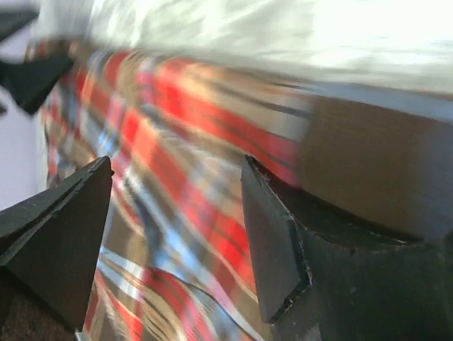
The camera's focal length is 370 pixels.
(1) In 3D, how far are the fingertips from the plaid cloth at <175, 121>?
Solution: approximately 4.3 centimeters
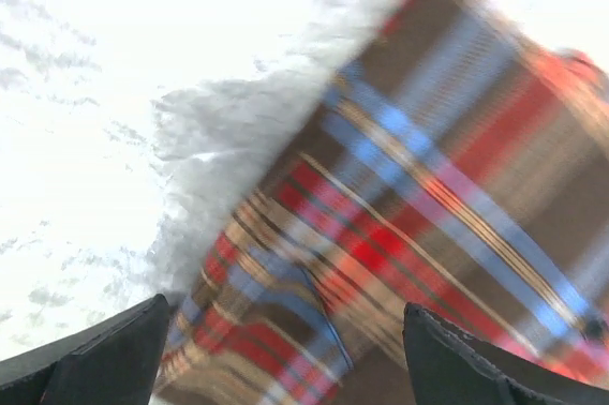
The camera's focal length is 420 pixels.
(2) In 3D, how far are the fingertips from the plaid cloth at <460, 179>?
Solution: approximately 8.7 centimeters
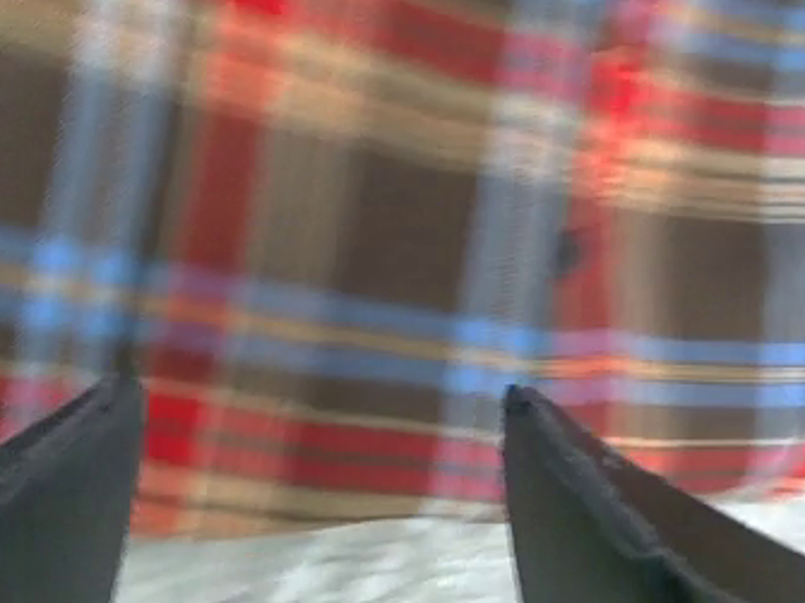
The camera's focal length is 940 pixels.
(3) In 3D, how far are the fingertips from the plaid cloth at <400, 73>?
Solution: approximately 12.5 centimeters
